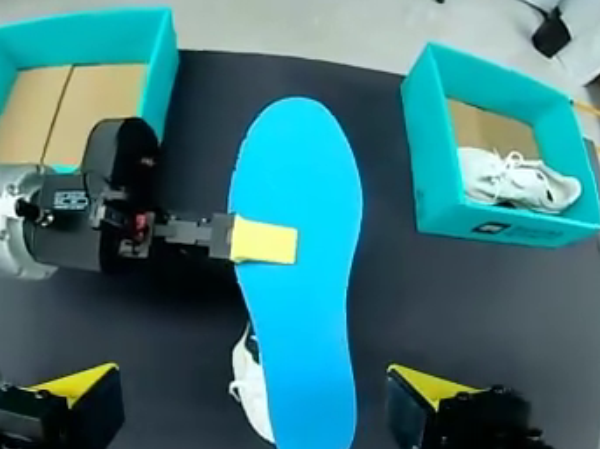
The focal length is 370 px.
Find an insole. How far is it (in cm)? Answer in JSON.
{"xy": [294, 179], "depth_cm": 23.7}
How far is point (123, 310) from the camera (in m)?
0.51
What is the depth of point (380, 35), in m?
1.68
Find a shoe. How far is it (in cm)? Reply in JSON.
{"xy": [497, 179], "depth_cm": 49.8}
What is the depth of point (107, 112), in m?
0.58
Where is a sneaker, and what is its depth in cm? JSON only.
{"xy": [249, 388], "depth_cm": 43.7}
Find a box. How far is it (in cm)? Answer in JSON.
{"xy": [462, 100], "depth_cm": 62.6}
